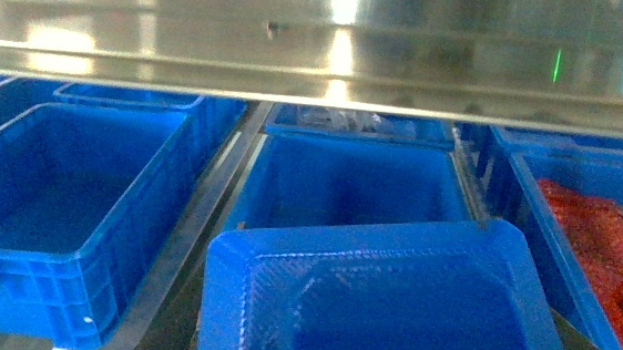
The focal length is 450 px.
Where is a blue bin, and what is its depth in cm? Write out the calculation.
Position in the image: (384, 314)
Edges: (202, 313), (549, 313)
Apparent size = 549 − 202 = 347 px
True size ≈ 5.0 cm
Distance from the camera = focal length × true size / apparent size = 450 × 5.0 / 347 = 6.5 cm
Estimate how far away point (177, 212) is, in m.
0.774
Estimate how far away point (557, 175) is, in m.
0.794
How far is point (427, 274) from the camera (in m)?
0.066
